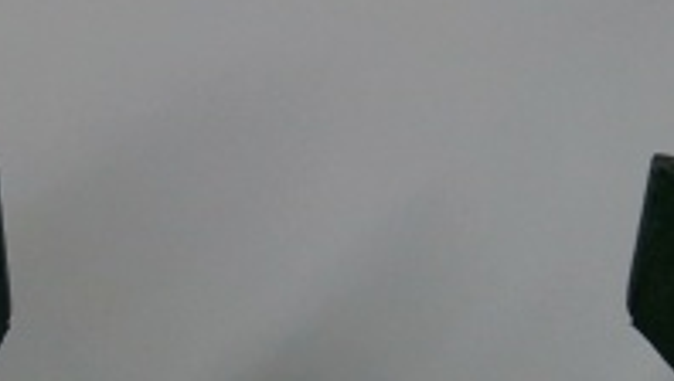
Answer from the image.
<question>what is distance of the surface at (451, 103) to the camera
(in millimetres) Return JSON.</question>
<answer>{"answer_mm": 196}</answer>
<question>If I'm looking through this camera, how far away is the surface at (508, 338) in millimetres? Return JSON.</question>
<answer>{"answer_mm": 160}</answer>
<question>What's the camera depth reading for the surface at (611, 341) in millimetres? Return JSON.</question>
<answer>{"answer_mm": 161}</answer>
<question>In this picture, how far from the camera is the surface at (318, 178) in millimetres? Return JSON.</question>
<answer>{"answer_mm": 182}</answer>
